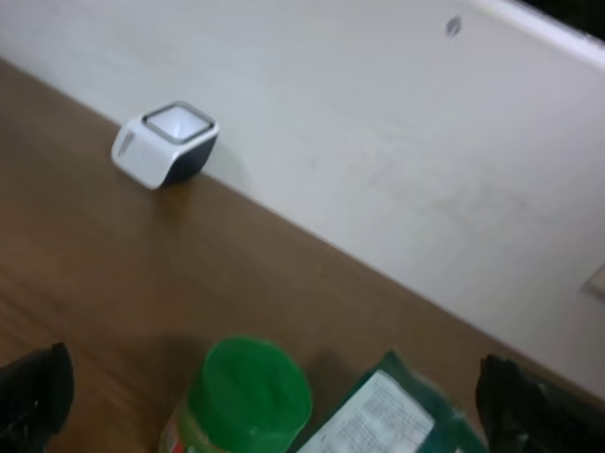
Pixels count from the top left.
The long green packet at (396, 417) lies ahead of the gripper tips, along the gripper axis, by 12.8 centimeters.
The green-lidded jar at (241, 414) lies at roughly 20.1 centimeters from the camera.
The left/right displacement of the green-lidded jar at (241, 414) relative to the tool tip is 1.2 centimeters to the left.
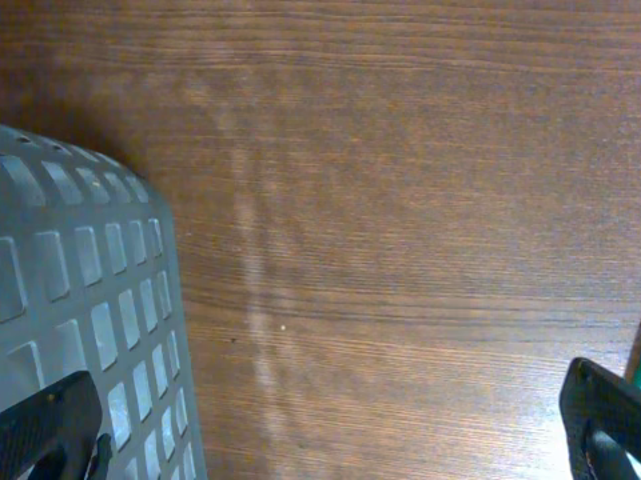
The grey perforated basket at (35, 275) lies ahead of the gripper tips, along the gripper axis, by 6.0 centimeters.
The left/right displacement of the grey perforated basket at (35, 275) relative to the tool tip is 9.9 centimeters to the left.
